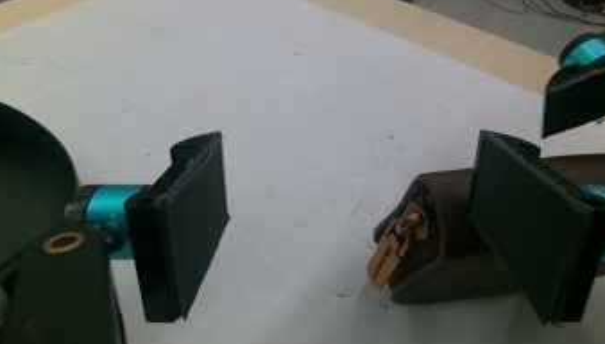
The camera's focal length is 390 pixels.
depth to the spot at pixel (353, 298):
16.5 centimeters.
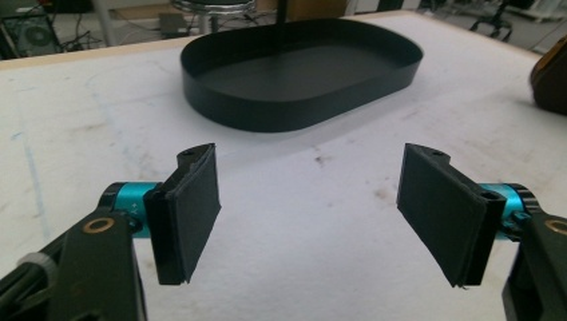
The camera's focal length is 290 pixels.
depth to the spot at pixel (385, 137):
26.1 centimeters.
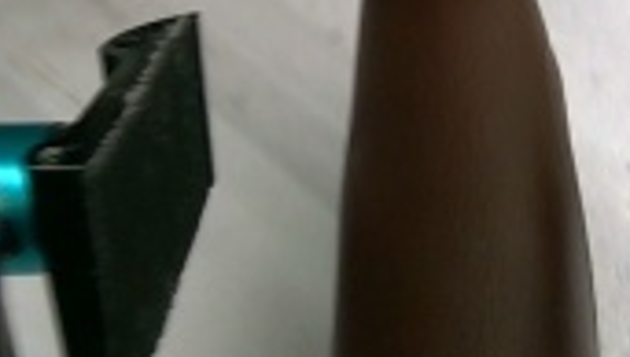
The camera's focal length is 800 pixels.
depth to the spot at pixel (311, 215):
18.6 centimeters.
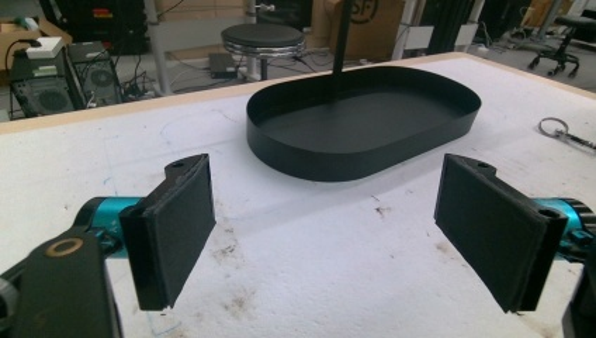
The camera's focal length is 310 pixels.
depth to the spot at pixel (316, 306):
17.5 centimeters.
